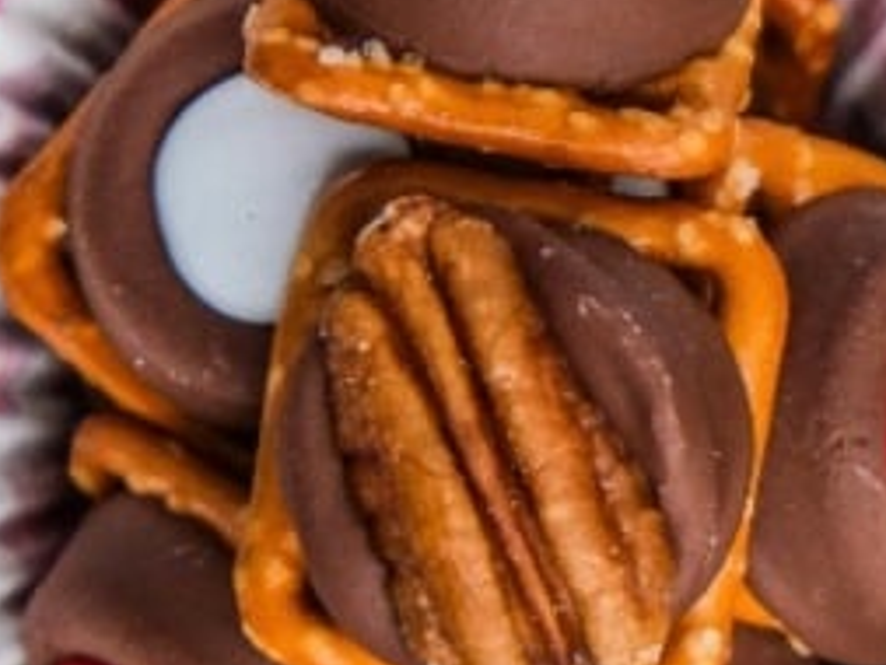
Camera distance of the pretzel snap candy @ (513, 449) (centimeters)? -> ~26.2 centimeters
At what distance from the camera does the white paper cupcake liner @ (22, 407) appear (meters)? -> ~0.293 meters
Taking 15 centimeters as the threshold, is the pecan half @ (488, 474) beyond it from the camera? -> yes
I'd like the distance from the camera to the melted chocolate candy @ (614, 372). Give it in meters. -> ~0.262 meters
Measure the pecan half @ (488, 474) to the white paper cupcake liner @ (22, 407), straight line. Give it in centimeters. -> ~4.1 centimeters
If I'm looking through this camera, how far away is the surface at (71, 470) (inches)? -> ~11.5 inches
